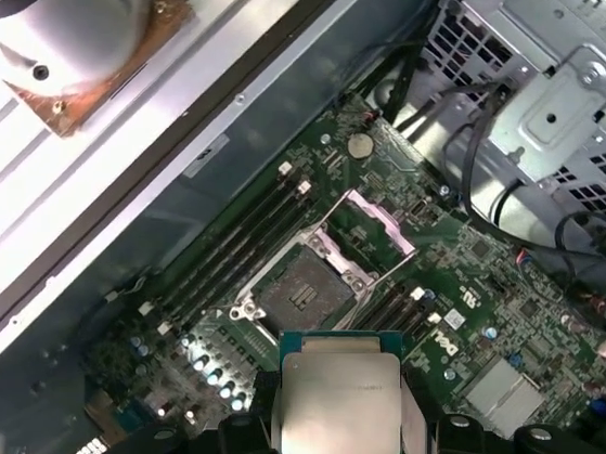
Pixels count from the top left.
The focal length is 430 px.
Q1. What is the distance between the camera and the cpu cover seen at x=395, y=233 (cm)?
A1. I'd say 32.9 centimetres.

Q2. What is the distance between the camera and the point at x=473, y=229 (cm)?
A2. I'd say 33.0 centimetres.

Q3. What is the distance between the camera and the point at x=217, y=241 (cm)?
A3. I'd say 33.6 centimetres.

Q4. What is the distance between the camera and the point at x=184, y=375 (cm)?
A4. I'd say 33.3 centimetres.

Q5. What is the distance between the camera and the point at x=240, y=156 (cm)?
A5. I'd say 27.4 centimetres.

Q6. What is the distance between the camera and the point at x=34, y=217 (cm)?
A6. I'd say 36.6 centimetres.

